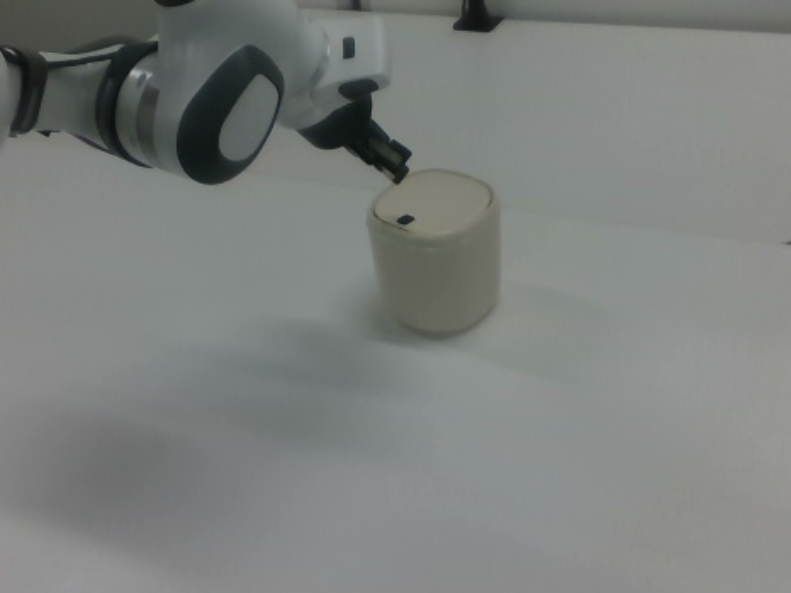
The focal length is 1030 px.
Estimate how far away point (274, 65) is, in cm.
81.7
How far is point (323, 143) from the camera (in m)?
0.934
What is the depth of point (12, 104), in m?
0.654
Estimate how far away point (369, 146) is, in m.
0.947
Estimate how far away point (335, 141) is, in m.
0.932
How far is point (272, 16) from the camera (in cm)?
79.9
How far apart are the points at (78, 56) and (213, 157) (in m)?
0.148
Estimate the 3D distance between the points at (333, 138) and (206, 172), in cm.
16.8
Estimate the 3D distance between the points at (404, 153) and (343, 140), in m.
0.061
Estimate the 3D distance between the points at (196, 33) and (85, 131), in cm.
14.0
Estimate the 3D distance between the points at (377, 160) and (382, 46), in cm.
16.5
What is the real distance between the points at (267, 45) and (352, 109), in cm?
13.4
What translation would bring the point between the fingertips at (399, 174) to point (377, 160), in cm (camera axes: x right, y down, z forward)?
-2.5, -1.0, -5.7
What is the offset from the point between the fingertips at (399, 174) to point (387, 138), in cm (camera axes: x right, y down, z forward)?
-1.6, -3.0, -6.4
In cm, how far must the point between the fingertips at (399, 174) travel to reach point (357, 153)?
9.8
